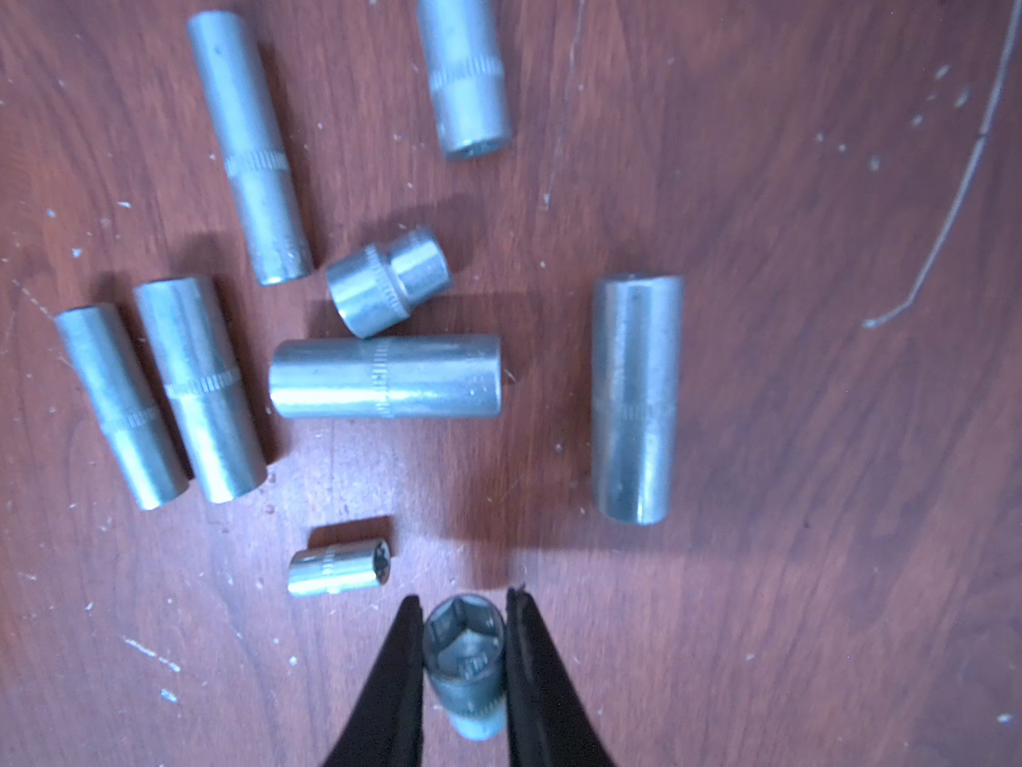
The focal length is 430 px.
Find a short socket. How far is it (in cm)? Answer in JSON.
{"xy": [388, 278], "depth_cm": 8.1}
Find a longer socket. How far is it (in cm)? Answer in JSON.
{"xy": [226, 52], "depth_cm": 7.8}
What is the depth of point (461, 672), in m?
0.085
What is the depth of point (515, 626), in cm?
8.3
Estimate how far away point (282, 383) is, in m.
0.087
